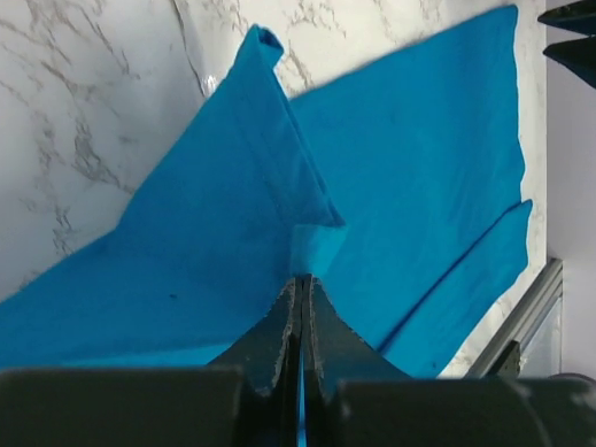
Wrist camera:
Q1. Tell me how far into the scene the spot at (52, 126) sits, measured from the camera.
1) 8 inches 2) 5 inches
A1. 1)

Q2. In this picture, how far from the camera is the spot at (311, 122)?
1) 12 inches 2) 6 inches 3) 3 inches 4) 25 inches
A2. 1)

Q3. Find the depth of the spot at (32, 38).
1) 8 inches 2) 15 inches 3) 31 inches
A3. 1)

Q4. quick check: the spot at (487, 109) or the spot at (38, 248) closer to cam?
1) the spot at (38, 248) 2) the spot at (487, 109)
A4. 1)

